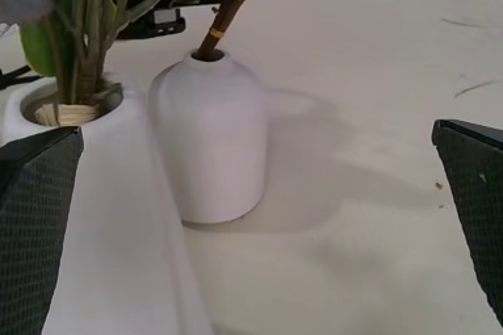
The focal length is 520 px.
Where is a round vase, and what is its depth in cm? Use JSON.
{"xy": [209, 134], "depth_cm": 27.6}
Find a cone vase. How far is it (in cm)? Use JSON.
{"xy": [125, 318], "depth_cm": 16.3}
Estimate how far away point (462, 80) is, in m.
0.470
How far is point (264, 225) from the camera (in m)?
0.310
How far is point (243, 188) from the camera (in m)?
0.299
